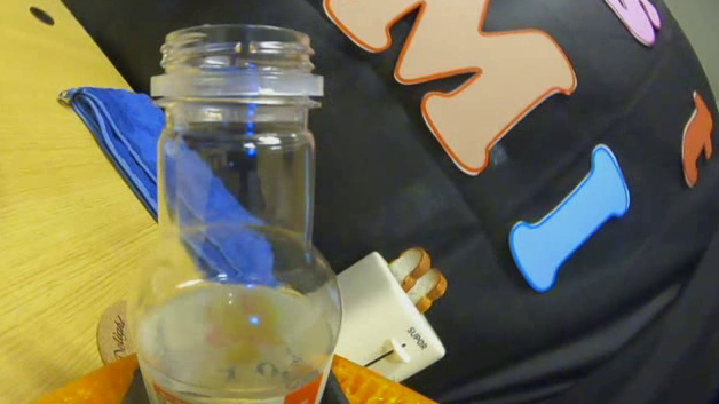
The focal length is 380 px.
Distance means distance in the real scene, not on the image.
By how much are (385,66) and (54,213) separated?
0.470 m

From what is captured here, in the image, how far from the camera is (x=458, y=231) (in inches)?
22.15

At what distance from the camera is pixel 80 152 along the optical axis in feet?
0.992

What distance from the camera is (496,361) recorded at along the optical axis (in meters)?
0.612

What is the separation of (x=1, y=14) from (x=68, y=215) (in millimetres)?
453

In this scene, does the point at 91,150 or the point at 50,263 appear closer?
the point at 50,263

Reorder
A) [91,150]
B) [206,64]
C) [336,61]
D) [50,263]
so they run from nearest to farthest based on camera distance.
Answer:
[206,64]
[50,263]
[91,150]
[336,61]

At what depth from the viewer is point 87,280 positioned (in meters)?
0.209

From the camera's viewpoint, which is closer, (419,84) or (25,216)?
(25,216)

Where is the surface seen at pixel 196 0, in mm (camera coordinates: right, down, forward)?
(-236, -378, 467)

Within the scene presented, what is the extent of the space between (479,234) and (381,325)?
28.8cm

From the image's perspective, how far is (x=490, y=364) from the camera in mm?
612

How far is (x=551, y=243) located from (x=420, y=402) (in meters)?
0.569

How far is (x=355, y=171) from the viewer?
536 millimetres

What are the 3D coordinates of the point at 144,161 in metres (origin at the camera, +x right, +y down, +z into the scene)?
(-0.261, -0.058, 0.391)

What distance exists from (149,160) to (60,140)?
0.432 ft

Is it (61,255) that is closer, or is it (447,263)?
(61,255)

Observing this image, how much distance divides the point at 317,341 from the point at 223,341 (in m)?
0.024

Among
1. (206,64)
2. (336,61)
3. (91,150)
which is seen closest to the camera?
(206,64)

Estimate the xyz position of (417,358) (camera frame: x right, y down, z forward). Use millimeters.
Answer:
(70, 178, 344)

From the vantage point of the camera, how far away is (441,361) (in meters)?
0.610

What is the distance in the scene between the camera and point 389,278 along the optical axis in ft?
1.340

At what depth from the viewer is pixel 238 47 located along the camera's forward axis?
0.226 ft
